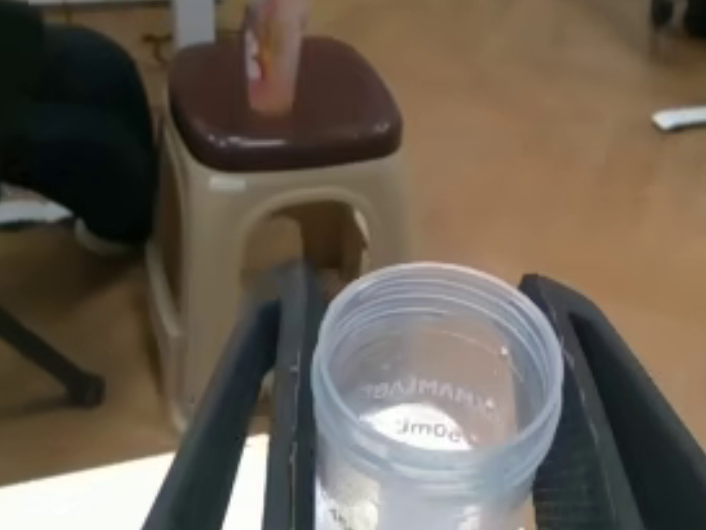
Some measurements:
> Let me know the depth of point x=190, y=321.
Somewhere near 1.14 m.
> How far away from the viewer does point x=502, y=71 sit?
I'd estimate 2.25 m.
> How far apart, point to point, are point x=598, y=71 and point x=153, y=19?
That's roughly 1.21 m.
